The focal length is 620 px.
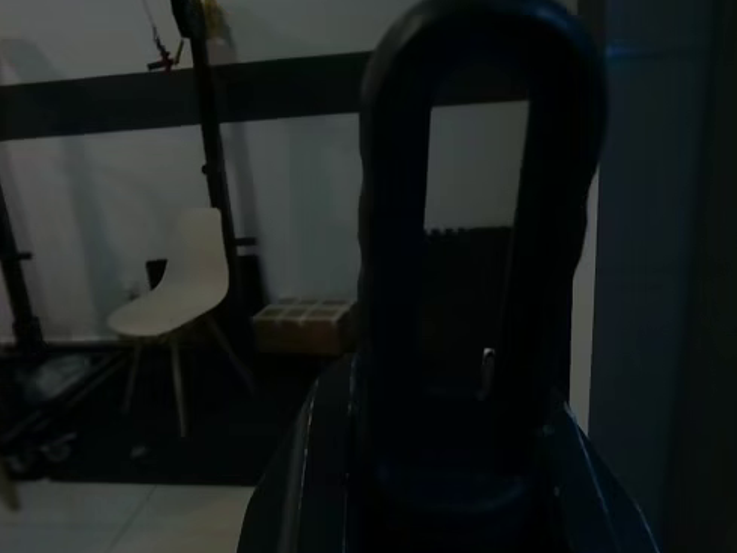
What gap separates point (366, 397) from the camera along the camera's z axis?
0.071 meters

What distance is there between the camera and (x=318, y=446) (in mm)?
69

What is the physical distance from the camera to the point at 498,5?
0.068 meters

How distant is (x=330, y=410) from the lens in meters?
0.074

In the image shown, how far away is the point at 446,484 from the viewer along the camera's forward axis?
0.068 metres

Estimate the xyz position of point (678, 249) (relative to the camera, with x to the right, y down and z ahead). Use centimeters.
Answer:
(44.8, -3.9, 87.8)

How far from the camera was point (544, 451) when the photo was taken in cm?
7.2

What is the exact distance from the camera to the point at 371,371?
70mm

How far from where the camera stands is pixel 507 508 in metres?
0.068

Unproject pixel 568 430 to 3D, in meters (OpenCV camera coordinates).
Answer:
(0.025, 0.019, 0.075)

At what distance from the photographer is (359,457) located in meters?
0.070

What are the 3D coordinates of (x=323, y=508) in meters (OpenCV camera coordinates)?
(-0.005, 0.024, 0.063)
